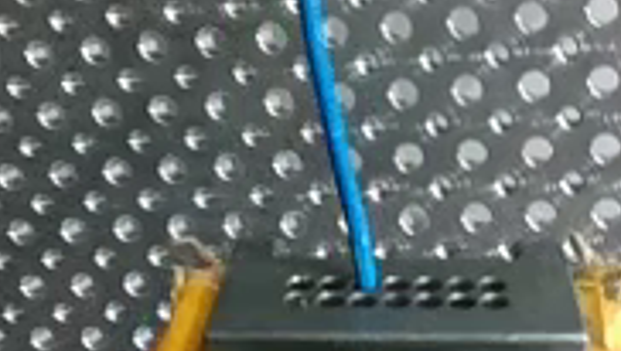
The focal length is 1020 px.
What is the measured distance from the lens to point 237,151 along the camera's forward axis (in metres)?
0.334

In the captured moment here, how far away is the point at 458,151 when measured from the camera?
313mm

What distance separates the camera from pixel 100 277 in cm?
36.1

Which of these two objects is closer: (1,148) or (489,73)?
(489,73)

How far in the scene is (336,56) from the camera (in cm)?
31.7

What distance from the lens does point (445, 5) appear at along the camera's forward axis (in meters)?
0.304

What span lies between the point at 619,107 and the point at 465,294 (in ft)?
0.626

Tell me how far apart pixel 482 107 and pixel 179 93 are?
0.098 metres

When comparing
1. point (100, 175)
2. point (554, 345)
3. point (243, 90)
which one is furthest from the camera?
point (100, 175)

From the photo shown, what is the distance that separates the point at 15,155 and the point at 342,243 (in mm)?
117

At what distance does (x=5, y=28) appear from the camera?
1.150 feet

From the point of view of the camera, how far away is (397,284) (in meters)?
0.125

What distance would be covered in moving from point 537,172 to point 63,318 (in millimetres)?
178

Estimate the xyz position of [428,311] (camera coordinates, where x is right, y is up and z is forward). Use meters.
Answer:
(0.014, -0.016, 0.119)

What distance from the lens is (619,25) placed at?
0.290 m

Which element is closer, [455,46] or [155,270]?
[455,46]

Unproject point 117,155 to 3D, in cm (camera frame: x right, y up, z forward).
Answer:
(-6.4, 0.7, 34.8)

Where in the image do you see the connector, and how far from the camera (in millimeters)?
(390, 318), 118 millimeters
